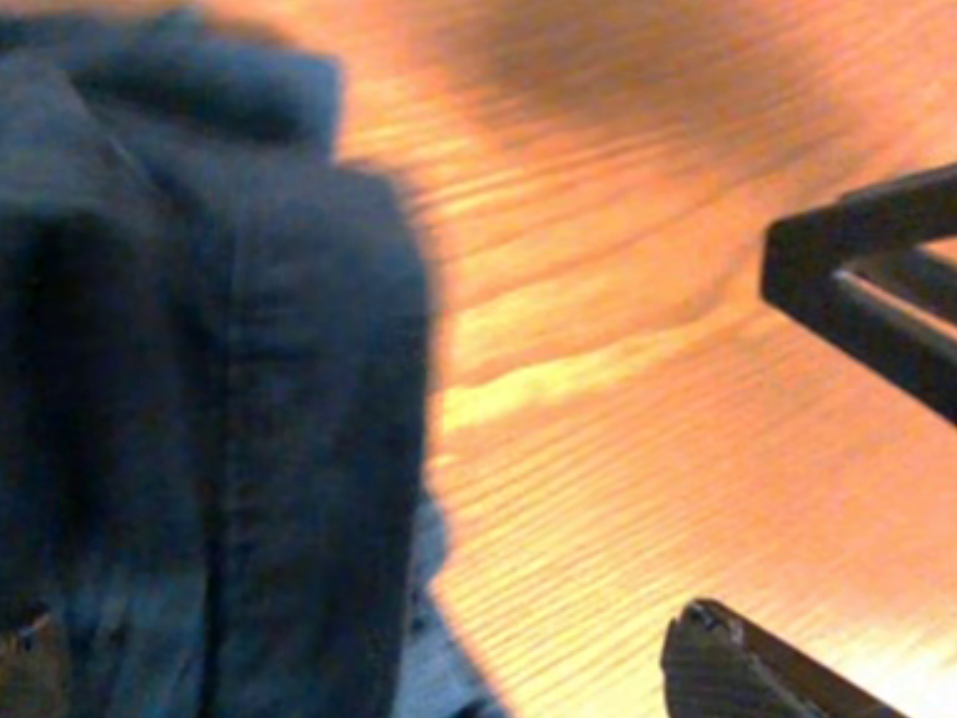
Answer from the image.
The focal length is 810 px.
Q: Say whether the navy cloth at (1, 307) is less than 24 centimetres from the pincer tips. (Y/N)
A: Y
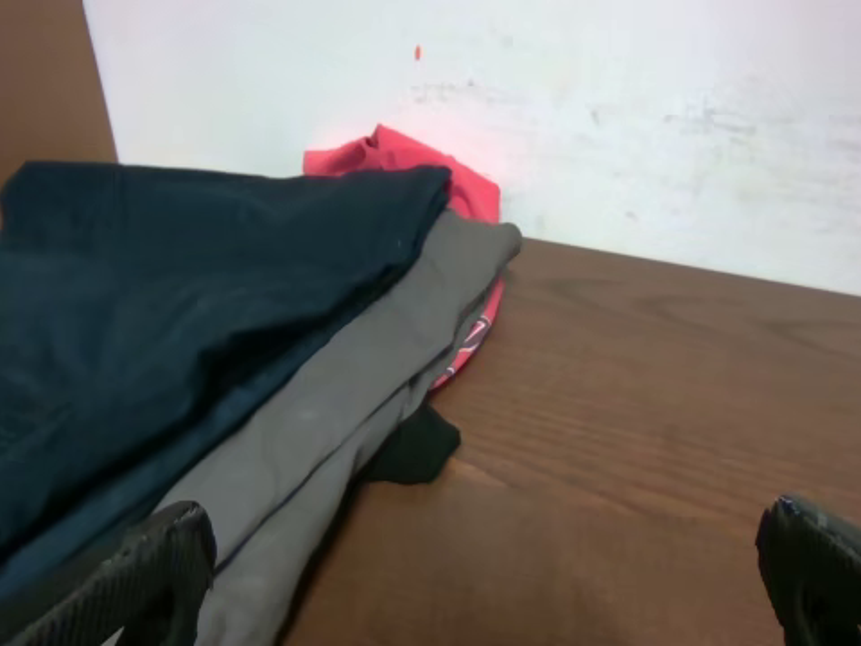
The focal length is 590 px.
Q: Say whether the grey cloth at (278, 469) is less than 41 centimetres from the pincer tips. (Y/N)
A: Y
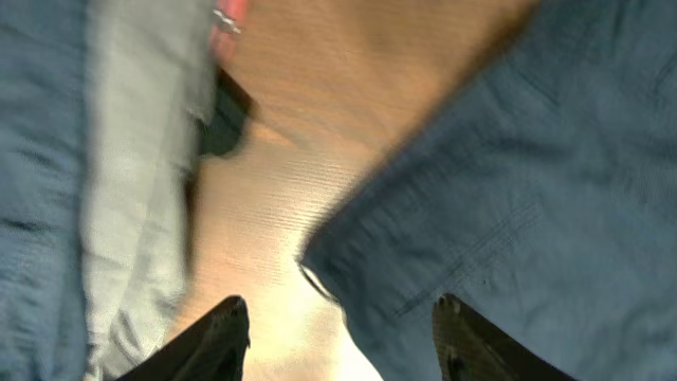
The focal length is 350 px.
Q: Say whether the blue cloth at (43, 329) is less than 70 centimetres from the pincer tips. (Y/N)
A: Y
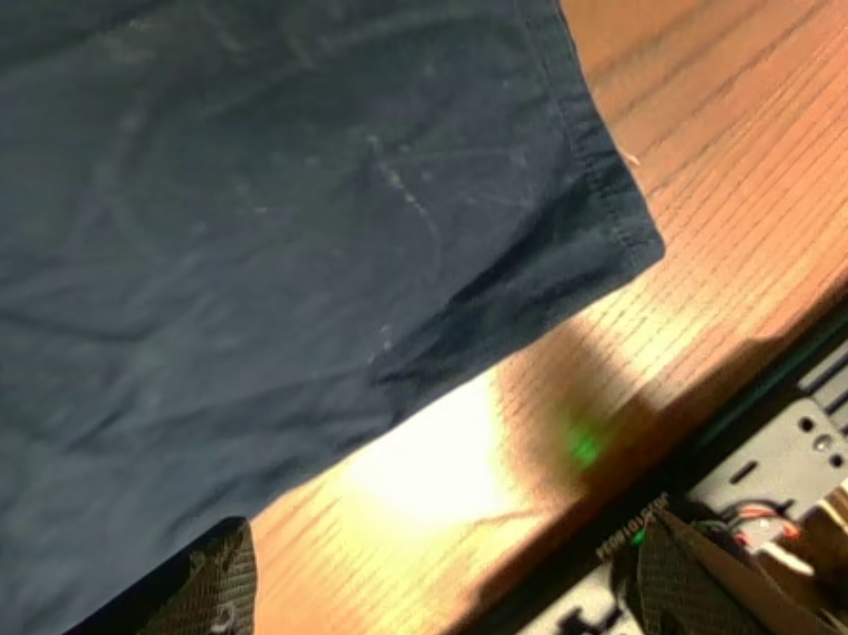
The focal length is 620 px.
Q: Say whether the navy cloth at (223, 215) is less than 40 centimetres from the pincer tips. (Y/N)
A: Y
